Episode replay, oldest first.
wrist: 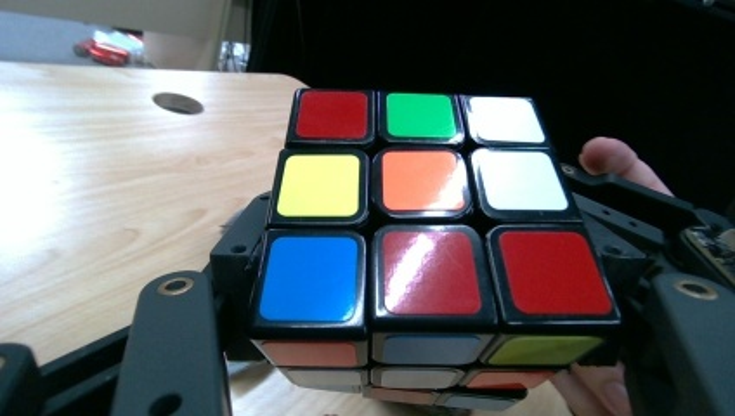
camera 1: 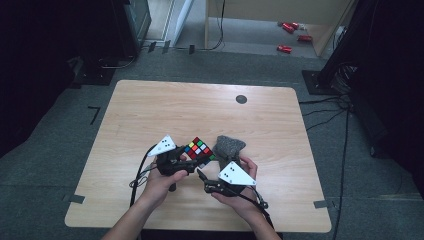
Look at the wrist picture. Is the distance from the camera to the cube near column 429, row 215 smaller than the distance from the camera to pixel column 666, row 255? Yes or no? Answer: Yes
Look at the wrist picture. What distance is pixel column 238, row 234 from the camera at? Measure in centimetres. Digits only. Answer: 8.5
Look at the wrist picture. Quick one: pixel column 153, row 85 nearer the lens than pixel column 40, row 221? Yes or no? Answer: No
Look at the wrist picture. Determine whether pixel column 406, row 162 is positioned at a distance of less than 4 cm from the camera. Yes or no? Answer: No
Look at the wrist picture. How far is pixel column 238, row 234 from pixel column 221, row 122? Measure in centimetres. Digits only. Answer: 35.1
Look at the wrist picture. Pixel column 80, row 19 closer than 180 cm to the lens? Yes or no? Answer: Yes
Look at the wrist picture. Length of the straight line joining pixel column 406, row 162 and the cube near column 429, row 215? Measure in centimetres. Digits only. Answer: 1.5
